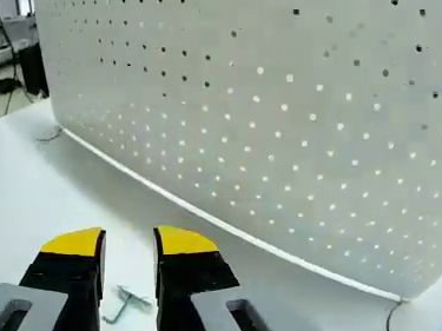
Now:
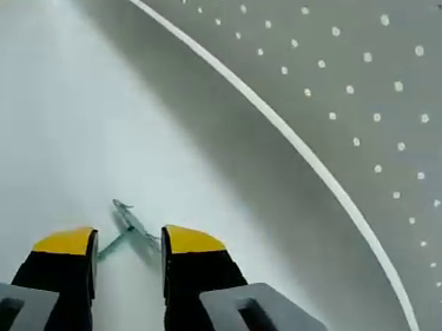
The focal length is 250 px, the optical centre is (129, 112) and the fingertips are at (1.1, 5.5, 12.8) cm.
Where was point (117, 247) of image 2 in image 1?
[124, 311]
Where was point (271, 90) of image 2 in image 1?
[206, 195]
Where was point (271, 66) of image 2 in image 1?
[207, 178]
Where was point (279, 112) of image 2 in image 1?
[214, 214]
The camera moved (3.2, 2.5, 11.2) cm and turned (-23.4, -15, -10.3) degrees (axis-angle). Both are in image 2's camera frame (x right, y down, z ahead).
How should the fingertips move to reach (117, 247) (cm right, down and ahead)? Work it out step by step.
Same point in image 1: (124, 311)
Lens distortion: too large to triangulate
Depth ≈ 13.8 cm
Right of the camera ≈ -0.7 cm
Down from the camera ≈ 8.3 cm
Offset = (right, down, depth) − fingertips = (-0.7, 8.3, 13.8) − (1.1, 5.5, 12.8) = (-1.8, 2.8, 1.0) cm
If I closed now, would that point be between the fingertips? no
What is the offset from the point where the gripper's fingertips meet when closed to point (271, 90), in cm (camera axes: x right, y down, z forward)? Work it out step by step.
Same point in image 1: (206, 195)
Lens distortion: too large to triangulate
Depth ≈ 17.8 cm
Right of the camera ≈ 11.5 cm
Down from the camera ≈ -1.8 cm
Offset = (right, down, depth) − fingertips = (11.5, -1.8, 17.8) − (1.1, 5.5, 12.8) = (10.4, -7.3, 5.0) cm
If I closed now, would that point be between the fingertips? no
